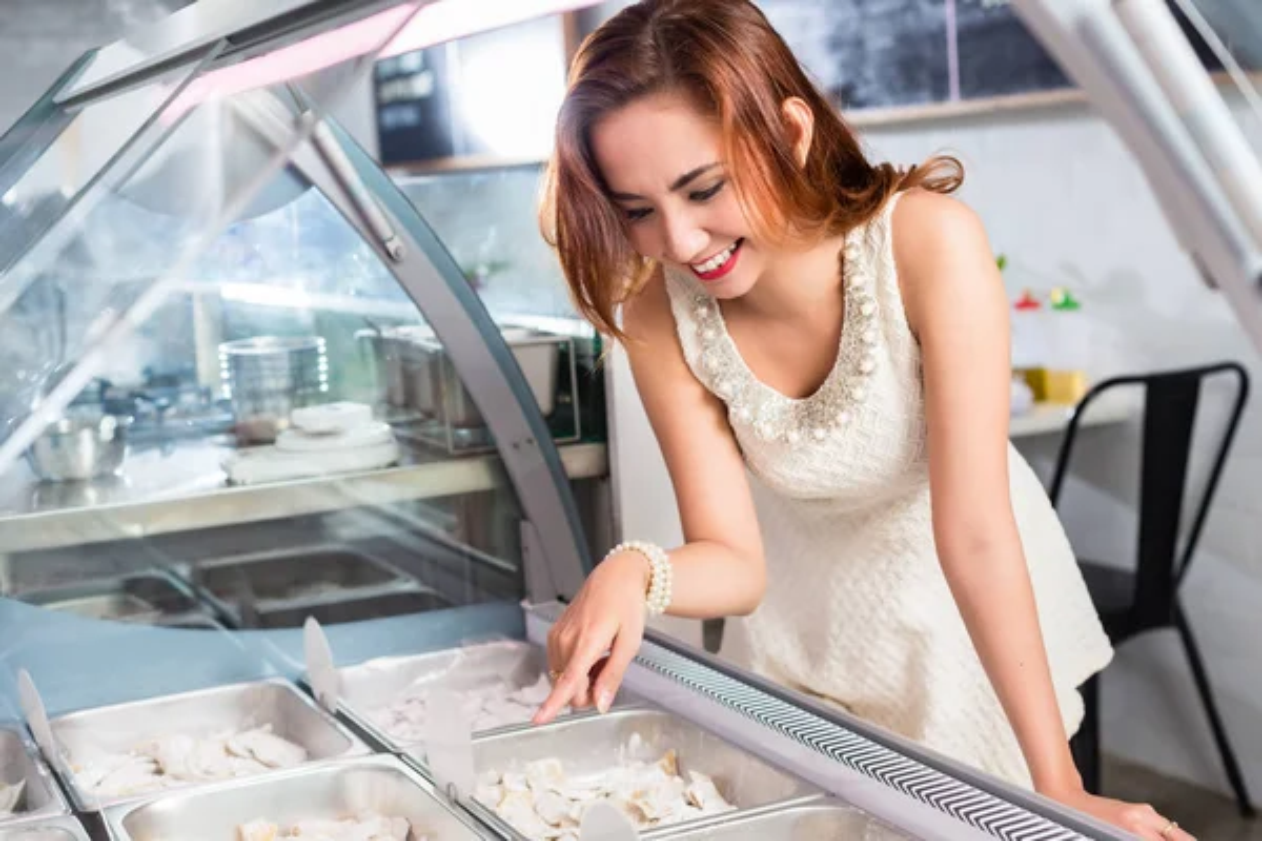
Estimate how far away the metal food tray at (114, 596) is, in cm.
200.6
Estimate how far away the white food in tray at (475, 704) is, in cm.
193.0
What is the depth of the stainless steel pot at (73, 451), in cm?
194.2
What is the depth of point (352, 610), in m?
2.160
